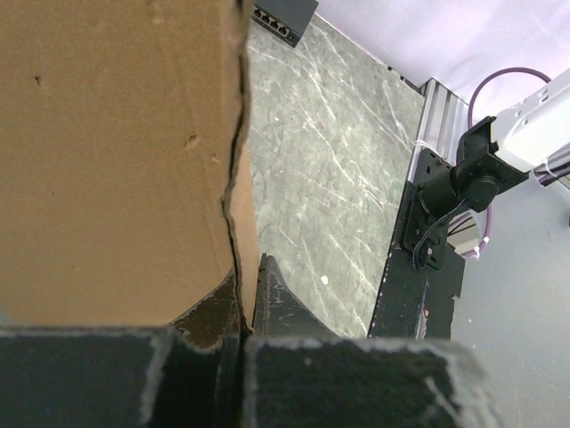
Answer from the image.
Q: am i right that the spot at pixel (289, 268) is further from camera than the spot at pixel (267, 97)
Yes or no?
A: no
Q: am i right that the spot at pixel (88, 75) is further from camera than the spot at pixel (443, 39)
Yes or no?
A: no
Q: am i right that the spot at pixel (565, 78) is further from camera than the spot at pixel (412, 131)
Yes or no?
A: no
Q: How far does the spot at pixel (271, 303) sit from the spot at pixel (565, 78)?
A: 435 mm
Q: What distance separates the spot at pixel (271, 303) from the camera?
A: 93 mm
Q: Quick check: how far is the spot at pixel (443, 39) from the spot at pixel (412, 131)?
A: 181 mm
